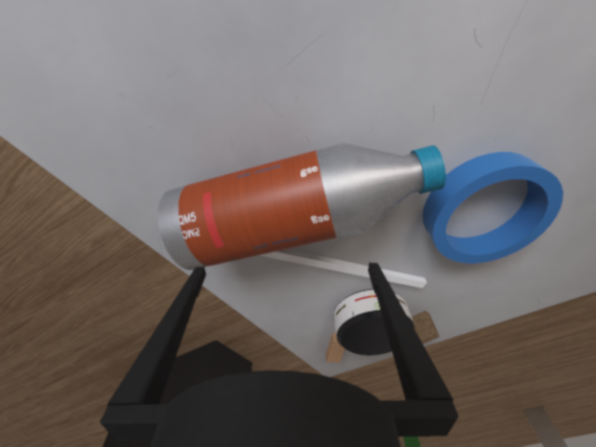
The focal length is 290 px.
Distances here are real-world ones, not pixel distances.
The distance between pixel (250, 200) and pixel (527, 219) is 234 mm.
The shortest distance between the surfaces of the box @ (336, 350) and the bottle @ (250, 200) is 193 mm.
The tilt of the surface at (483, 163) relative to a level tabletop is 90°.
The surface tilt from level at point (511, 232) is 90°.
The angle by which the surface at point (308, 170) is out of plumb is 25°.
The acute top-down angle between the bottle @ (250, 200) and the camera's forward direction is 76°.
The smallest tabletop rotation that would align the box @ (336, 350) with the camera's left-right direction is 84°.
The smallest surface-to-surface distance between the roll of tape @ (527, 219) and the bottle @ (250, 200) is 25 mm.
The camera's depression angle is 52°.
